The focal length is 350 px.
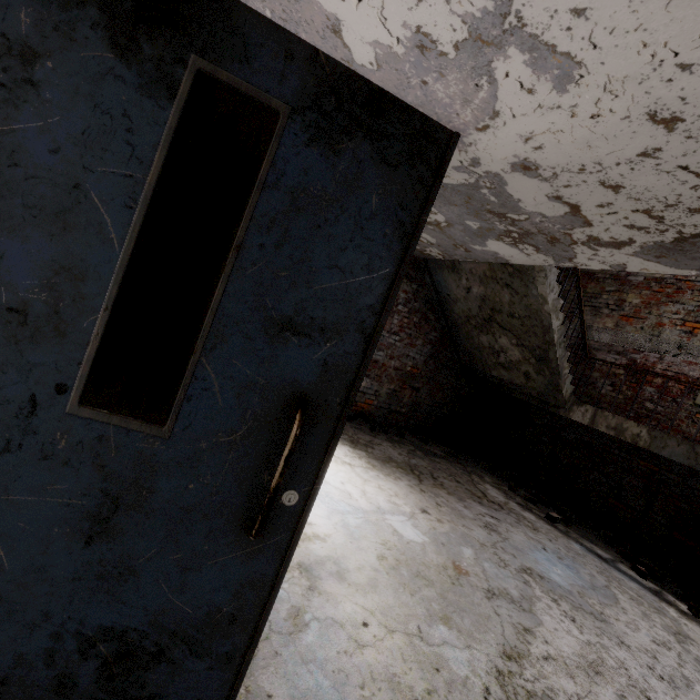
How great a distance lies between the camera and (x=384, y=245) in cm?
103

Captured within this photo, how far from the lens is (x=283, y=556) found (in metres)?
1.10

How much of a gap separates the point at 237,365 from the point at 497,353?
6.39 meters

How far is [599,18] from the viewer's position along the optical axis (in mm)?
1550

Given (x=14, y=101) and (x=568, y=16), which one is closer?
(x=14, y=101)

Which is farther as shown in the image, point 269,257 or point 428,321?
point 428,321

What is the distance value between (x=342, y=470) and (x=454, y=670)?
7.26 feet

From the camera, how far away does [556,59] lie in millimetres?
1810

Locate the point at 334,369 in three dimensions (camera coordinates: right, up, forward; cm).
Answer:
(-5, -6, 105)

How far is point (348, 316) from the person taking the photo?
3.39ft

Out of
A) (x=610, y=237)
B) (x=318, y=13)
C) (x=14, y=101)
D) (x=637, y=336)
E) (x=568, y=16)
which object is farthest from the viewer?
(x=637, y=336)

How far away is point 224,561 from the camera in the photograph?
41.7 inches

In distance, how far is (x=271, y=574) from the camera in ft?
3.61

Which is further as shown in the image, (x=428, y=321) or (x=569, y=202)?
(x=428, y=321)

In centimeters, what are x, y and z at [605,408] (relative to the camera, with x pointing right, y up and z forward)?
(507, -116, 704)

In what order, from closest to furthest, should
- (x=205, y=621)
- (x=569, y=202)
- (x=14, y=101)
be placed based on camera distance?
(x=14, y=101), (x=205, y=621), (x=569, y=202)

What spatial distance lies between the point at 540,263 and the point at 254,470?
4.67 meters

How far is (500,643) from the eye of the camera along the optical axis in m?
2.29

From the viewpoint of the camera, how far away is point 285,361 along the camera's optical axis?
101 cm

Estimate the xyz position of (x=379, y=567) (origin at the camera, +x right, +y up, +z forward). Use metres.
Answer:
(0.22, -1.58, 2.58)

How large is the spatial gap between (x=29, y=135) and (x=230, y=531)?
1113 millimetres

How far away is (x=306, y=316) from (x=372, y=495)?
3163 millimetres

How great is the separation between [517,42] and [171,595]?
9.11 ft
